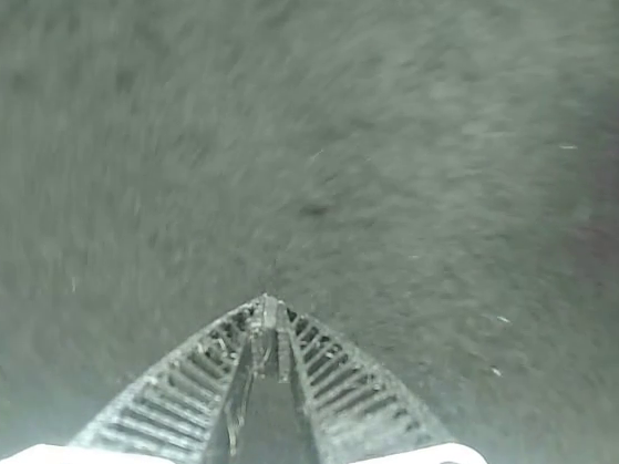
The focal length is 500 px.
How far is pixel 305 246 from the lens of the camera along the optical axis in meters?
0.15

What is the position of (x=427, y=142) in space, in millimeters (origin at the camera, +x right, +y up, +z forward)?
(35, 26, 149)

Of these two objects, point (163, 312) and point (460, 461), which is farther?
point (163, 312)

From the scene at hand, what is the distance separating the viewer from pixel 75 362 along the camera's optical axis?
0.15m

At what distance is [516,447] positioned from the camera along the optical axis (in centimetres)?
13.9

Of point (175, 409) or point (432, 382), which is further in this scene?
point (432, 382)

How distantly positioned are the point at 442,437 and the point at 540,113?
0.10m

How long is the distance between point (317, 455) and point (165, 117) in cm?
11.5

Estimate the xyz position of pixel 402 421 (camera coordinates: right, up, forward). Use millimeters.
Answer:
(17, -34, 91)

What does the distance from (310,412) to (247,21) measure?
0.12 m

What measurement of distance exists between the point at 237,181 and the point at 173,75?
4.1cm

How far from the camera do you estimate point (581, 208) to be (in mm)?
143

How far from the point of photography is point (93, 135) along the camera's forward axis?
160 millimetres

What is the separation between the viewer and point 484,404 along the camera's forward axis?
14.1cm

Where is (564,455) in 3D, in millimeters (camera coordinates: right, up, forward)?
(68, -60, 138)

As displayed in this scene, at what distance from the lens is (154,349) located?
0.15 metres

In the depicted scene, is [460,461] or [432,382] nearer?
[460,461]

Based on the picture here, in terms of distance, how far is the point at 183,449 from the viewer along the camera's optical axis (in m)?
0.08

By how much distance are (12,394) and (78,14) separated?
12.5 centimetres

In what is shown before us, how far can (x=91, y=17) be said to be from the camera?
165mm

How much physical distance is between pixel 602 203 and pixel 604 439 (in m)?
0.06
